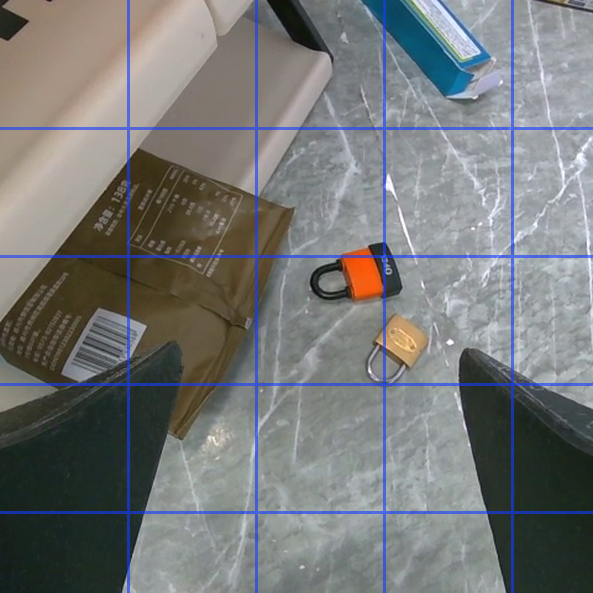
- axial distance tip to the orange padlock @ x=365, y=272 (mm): 192
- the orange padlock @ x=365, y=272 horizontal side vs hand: right
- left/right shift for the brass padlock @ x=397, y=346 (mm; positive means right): 52
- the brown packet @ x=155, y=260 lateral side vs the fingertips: left
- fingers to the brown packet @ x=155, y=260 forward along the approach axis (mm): 157
